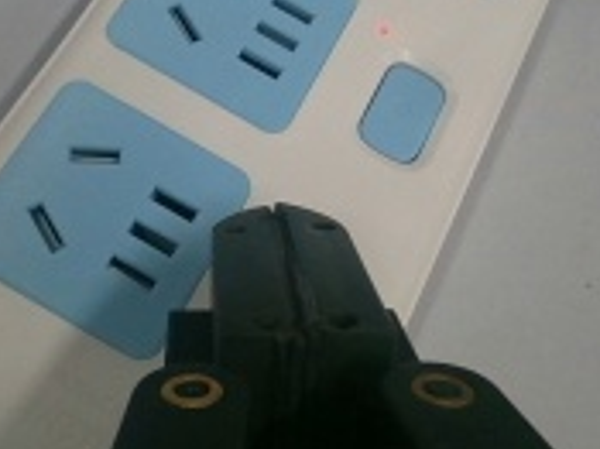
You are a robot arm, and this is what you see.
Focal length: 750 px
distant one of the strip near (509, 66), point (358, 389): strip near (509, 66)
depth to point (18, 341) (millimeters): 102
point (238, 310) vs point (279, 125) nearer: point (238, 310)
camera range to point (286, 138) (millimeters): 123
